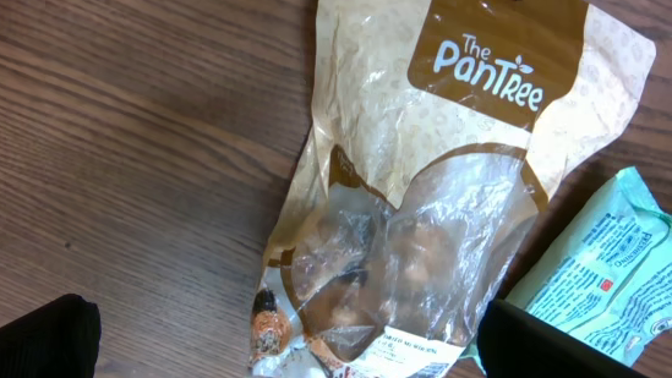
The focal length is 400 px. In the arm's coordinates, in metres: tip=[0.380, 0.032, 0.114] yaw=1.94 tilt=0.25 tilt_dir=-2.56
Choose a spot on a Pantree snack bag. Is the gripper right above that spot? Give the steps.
Pantree snack bag: pixel (482, 72)
Going straight down, the gripper lands at: (291, 195)
Error right in the picture ≈ 0.076 m
Error up in the picture ≈ 0.062 m
Picture right, in the arm's axes = (cos(yaw), sin(yaw)) = (cos(1.94), sin(1.94)) = (-0.361, 0.933)
Picture up, in the arm's axes = (-sin(yaw), cos(yaw)) = (-0.933, -0.361)
Move = error right × picture right + error up × picture up = 0.076 × (-0.361, 0.933) + 0.062 × (-0.933, -0.361) = (-0.085, 0.049) m
Goal = tip + move = (0.380, 0.032) + (-0.085, 0.049) = (0.295, 0.081) m
Length of the move = √((-0.085)² + 0.049²) = 0.098 m
Lined up (within 0.02 m)? 0.098 ≥ 0.02, so no
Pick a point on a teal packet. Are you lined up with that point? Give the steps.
Teal packet: pixel (594, 289)
Going straight down, the gripper lands at: (291, 195)
Error right in the picture ≈ 0.146 m
Error up in the picture ≈ -0.036 m
Picture right, in the arm's axes = (cos(yaw), sin(yaw)) = (cos(1.94), sin(1.94)) = (-0.361, 0.933)
Picture up, in the arm's axes = (-sin(yaw), cos(yaw)) = (-0.933, -0.361)
Move = error right × picture right + error up × picture up = 0.146 × (-0.361, 0.933) + (-0.036) × (-0.933, -0.361) = (-0.019, 0.149) m
Goal = tip + move = (0.380, 0.032) + (-0.019, 0.149) = (0.361, 0.181) m
Length of the move = √((-0.019)² + 0.149²) = 0.150 m
Lined up (within 0.02 m)? 0.150 ≥ 0.02, so no
